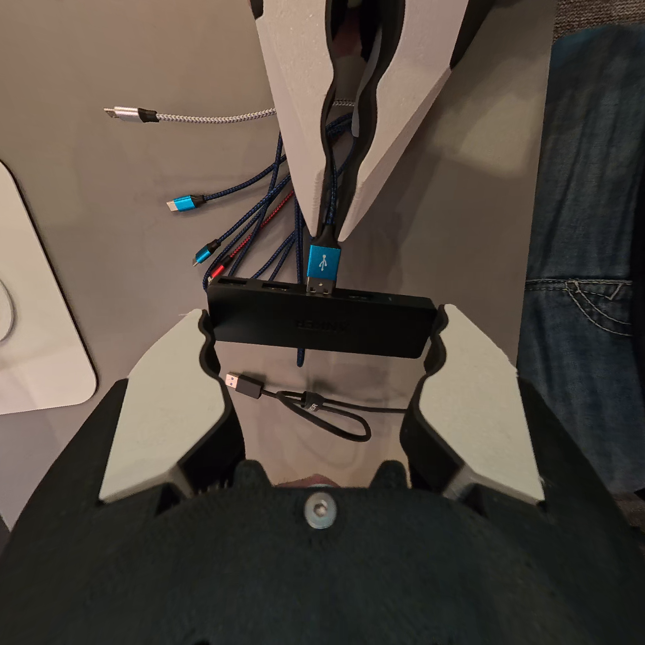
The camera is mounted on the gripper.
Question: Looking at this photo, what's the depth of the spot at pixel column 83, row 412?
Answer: It's about 0.276 metres away.

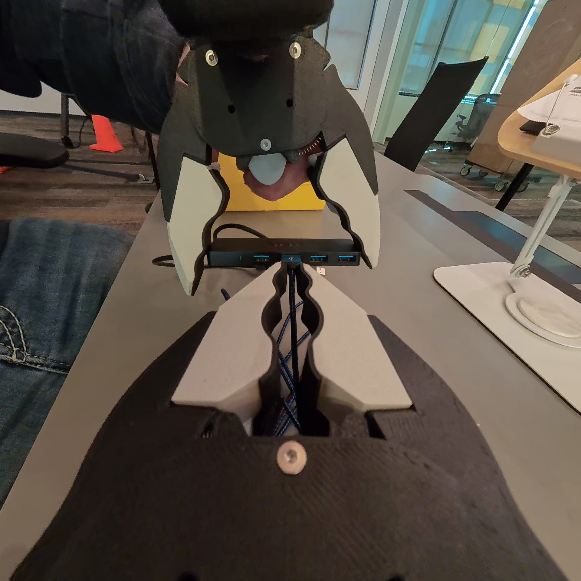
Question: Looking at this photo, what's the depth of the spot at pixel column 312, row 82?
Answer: It's about 0.124 metres away.

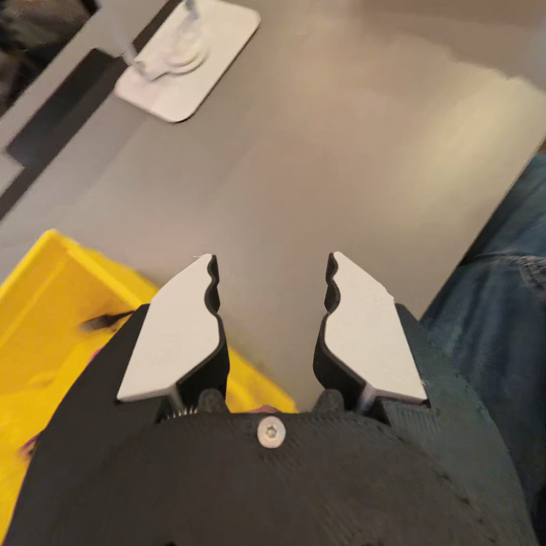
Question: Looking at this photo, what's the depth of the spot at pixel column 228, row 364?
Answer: It's about 0.082 metres away.

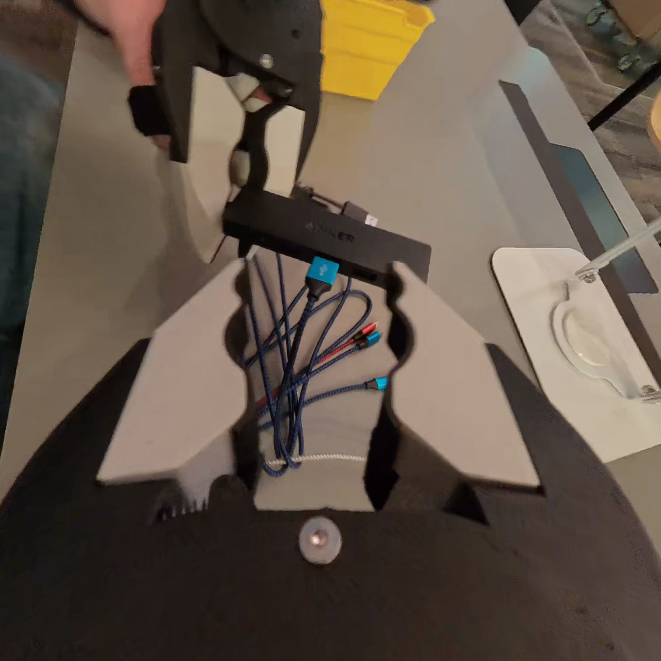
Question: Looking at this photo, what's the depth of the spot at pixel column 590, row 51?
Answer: It's about 2.736 metres away.

